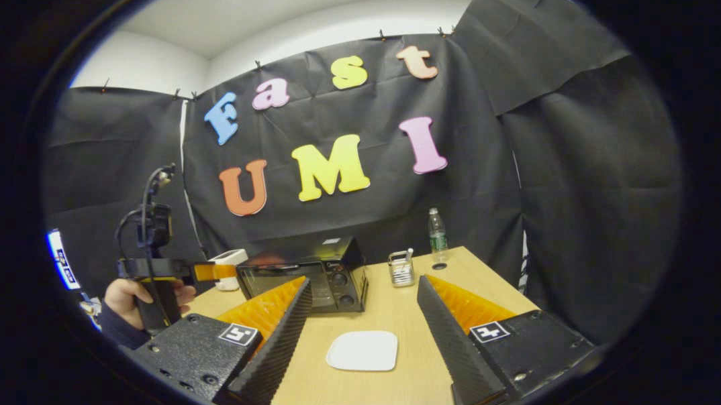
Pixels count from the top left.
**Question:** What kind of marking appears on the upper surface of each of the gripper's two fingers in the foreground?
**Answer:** Each one bears a square black-and-white marker.

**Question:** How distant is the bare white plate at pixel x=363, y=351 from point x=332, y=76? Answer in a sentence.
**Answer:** The vector from point x=332, y=76 to the bare white plate at pixel x=363, y=351 has a length of 1384 mm.

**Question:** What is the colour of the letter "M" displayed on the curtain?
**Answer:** The letter "M" is yellow.

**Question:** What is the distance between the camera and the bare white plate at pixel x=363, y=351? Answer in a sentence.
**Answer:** The bare white plate at pixel x=363, y=351 appears at a camera distance of 346 mm.

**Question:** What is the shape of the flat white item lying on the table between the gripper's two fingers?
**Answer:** Roughly rectangular with rounded corners

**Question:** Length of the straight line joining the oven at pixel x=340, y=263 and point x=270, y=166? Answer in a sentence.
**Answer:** In the real scene, the oven at pixel x=340, y=263 and point x=270, y=166 are separated by 818 mm, point to point.

